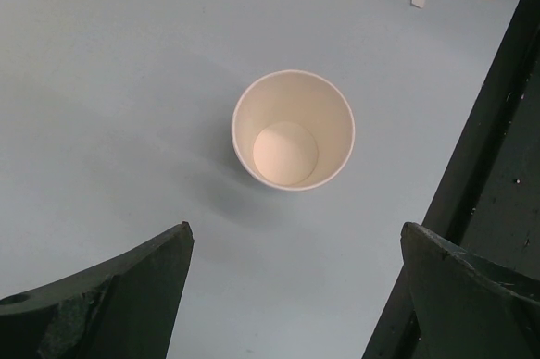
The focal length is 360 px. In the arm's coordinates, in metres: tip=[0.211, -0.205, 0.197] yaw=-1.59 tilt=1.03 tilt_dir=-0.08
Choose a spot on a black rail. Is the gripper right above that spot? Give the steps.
Black rail: pixel (519, 197)
Going straight down, the gripper lands at: (279, 239)
Gap right in the image ≈ 0.239 m
Gap up in the image ≈ 0.040 m
Image right, in the arm's axes = (cos(yaw), sin(yaw)) = (cos(-1.59), sin(-1.59)) = (-0.019, -1.000)
Image up, in the arm's axes = (-sin(yaw), cos(yaw)) = (1.000, -0.019)
Move = gap right * image right + gap up * image up = 0.239 * (-0.019, -1.000) + 0.040 * (1.000, -0.019) = (0.035, -0.240) m
Target = tip + move = (0.211, -0.205) + (0.035, -0.240) = (0.246, -0.445) m
Distance to move = sqrt(0.035^2 + (-0.240)^2) = 0.243 m
Lined up (within 0.02 m)? 0.243 >= 0.02, so no
